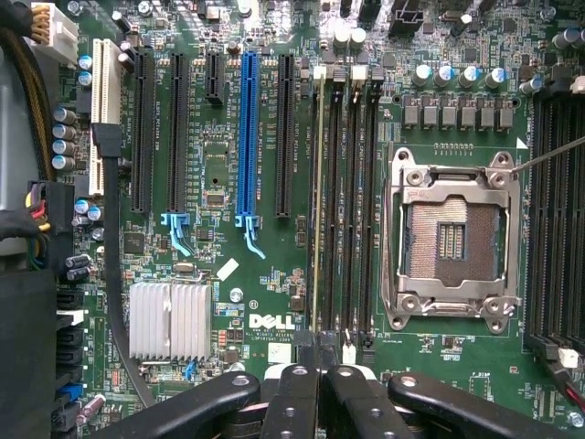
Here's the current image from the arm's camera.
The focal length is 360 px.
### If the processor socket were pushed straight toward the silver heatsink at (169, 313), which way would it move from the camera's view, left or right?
Left.

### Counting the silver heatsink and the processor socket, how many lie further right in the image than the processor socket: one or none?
None.

